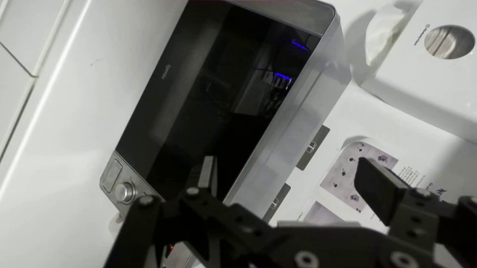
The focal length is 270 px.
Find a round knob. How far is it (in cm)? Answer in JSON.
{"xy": [125, 190], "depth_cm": 44.9}
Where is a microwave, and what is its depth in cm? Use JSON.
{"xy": [250, 77], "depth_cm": 38.5}
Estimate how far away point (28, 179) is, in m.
0.426
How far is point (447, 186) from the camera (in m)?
0.614
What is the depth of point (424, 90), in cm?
55.4
